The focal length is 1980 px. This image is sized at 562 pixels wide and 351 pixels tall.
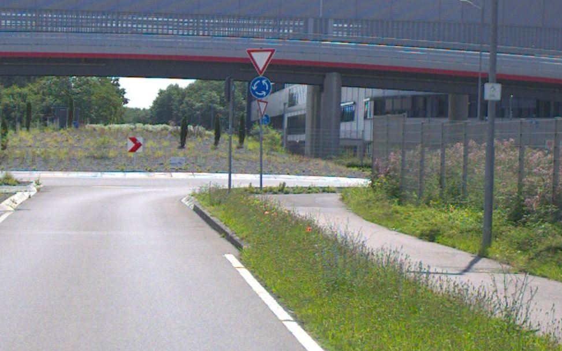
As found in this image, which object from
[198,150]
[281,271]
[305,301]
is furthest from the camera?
[198,150]

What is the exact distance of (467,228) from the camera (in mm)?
32483

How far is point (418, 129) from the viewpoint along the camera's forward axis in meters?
45.9

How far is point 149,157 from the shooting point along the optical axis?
227 ft

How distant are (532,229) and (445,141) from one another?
12188mm

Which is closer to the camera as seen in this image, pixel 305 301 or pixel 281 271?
pixel 305 301

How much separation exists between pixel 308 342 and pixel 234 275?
23.0 feet

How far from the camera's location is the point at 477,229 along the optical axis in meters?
32.5

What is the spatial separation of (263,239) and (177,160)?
43150 millimetres

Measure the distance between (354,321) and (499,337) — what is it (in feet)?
6.54

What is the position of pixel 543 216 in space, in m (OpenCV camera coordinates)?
(4.19, 0.64, 31.96)

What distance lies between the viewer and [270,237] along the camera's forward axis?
27.1 meters

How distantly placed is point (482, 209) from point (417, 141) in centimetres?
1257

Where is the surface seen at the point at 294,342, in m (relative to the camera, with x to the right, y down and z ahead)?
(0.10, 1.23, 14.73)

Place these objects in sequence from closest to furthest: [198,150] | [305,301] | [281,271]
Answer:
[305,301] → [281,271] → [198,150]

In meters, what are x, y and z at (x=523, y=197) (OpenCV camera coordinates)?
(4.08, 0.36, 33.63)

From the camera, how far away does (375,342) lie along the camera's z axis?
1357 cm

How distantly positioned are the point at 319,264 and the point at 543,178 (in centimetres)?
1126

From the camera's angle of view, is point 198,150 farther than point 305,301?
Yes

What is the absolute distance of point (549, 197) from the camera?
31924 mm

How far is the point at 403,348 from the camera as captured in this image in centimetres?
1349

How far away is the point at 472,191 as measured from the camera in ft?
127
